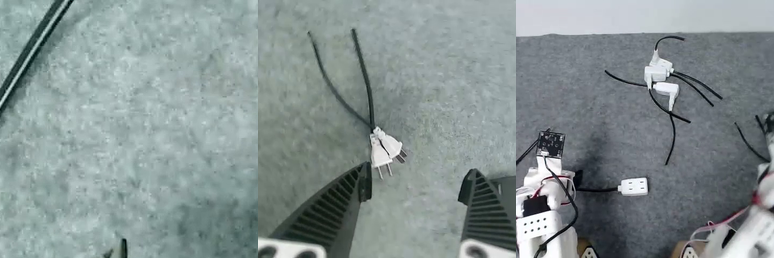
the surface at (104, 30) distance from the surface at (86, 8): 0.011 m
range to the surface at (116, 71): 0.162 m
camera depth of the surface at (225, 70): 0.151 m
camera depth of the surface at (159, 257): 0.145 m
viewer distance to the surface at (86, 8): 0.171 m
depth to the surface at (104, 30): 0.167 m
